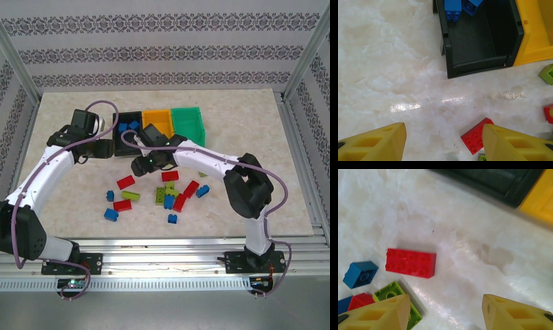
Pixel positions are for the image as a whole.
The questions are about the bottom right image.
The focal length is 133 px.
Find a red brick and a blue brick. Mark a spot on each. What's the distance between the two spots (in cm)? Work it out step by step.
Red brick: at (411, 263), depth ≈ 16.7 cm
Blue brick: at (360, 274), depth ≈ 18.0 cm
Gap in the image plane ≈ 7.4 cm
Depth gap = 18.0 - 16.7 = 1.3 cm
Total distance = √(gap in the image plane² + depth gap²) = √(7.4² + 1.3²) = 7.5 cm
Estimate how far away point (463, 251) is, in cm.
16.9
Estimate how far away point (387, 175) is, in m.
0.20
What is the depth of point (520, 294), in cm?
15.1
